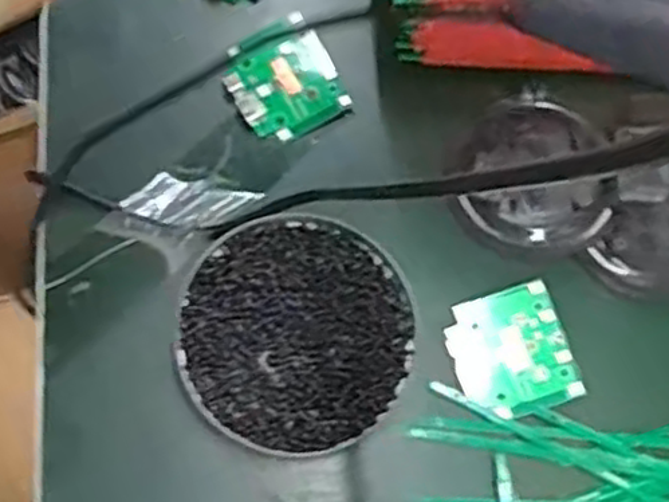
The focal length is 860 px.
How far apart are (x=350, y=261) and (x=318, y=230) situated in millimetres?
23

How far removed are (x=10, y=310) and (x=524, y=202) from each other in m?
0.398

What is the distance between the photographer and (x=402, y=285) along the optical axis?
425mm

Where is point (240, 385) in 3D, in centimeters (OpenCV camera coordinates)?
(-4.4, 6.3, 40.1)

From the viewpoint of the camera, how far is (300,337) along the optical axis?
0.406 meters

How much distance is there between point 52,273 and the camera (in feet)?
1.413

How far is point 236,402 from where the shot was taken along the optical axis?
399 mm

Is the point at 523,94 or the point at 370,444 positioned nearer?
the point at 370,444

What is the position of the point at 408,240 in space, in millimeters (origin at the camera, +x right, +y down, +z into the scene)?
(37, -5, 440)

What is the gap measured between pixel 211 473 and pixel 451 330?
13.5 cm

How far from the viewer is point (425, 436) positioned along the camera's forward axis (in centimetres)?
41.6

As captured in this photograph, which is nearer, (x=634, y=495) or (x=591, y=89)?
(x=634, y=495)

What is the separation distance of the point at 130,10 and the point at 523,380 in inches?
11.31

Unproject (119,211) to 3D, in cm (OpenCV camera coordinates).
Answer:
(-10.8, -2.0, 43.0)

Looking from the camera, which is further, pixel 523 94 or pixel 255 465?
pixel 523 94

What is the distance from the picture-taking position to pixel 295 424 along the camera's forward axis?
0.396m

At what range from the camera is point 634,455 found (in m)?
0.421

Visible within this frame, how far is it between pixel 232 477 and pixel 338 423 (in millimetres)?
58

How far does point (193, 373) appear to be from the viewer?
1.318 ft

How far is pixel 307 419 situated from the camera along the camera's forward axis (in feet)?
1.300
